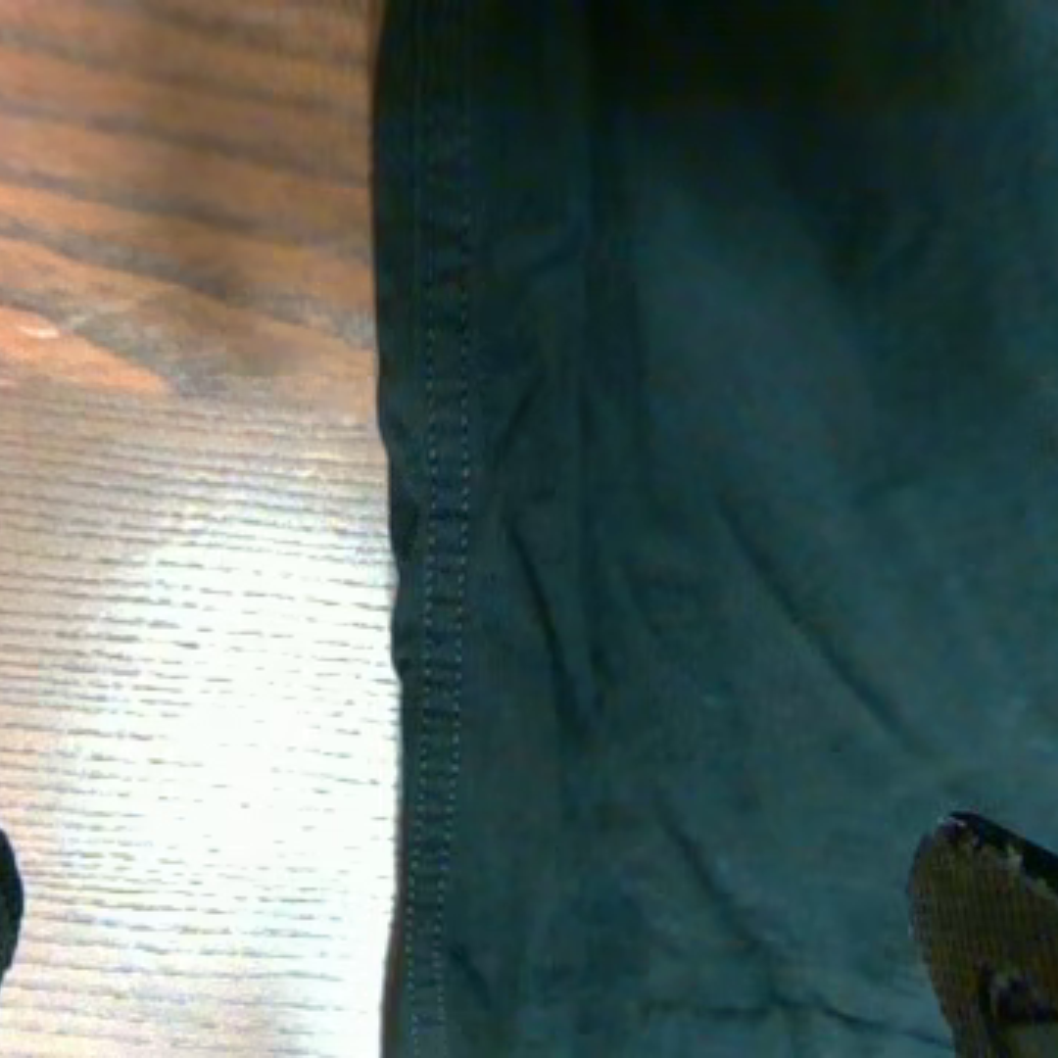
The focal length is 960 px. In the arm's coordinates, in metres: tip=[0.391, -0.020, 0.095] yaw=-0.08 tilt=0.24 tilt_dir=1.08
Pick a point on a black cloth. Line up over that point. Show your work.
Black cloth: pixel (889, 292)
Going straight down, the gripper lands at: (417, 574)
Error right in the picture ≈ 0.094 m
Error up in the picture ≈ 0.058 m
Picture right, in the arm's axes = (cos(yaw), sin(yaw)) = (cos(-0.08), sin(-0.08)) = (0.997, -0.080)
Picture up, in the arm's axes = (-sin(yaw), cos(yaw)) = (0.080, 0.997)
Move = error right × picture right + error up × picture up = 0.094 × (0.997, -0.080) + 0.058 × (0.080, 0.997) = (0.098, 0.050) m
Goal = tip + move = (0.391, -0.020) + (0.098, 0.050) = (0.489, 0.030) m
Length of the move = √(0.098² + 0.050²) = 0.110 m
Lined up before the move (within 0.02 m)? 0.110 ≥ 0.02, so no
